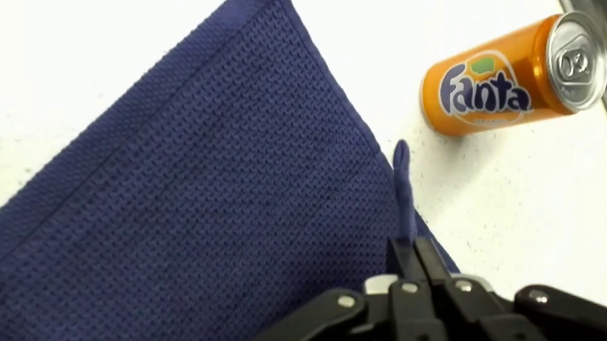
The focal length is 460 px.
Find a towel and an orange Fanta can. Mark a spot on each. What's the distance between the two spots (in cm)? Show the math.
Towel: at (187, 187), depth ≈ 24.9 cm
Orange Fanta can: at (480, 87), depth ≈ 27.9 cm
Offset across the image ≈ 18.2 cm
Depth offset = 27.9 - 24.9 = 3.0 cm
Total distance = √(offset across the image² + depth offset²) = √(18.2² + 3.0²) = 18.4 cm
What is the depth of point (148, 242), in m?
0.240
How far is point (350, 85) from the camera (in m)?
0.302
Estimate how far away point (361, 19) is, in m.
0.304
